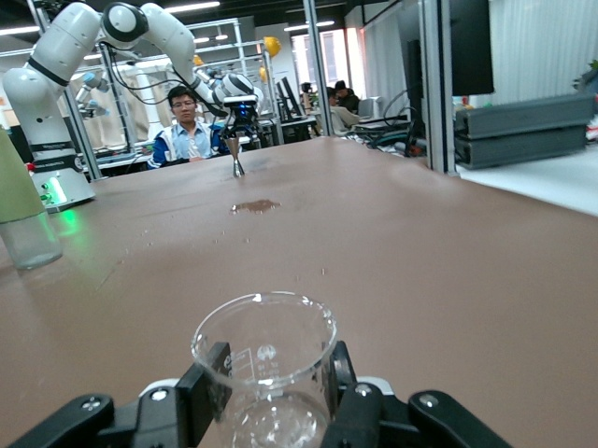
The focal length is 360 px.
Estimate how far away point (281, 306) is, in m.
0.159
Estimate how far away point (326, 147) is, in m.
1.454
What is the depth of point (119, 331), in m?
0.363
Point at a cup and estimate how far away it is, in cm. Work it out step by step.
Pixel: (275, 399)
Opposite edges: (205, 370), (330, 370)
Size in pixels = 330 − 205 = 125 px
Real size ≈ 4.4 cm
Depth = focal length × real size ÷ size in pixels = 360 × 4.4 ÷ 125 = 12.7 cm
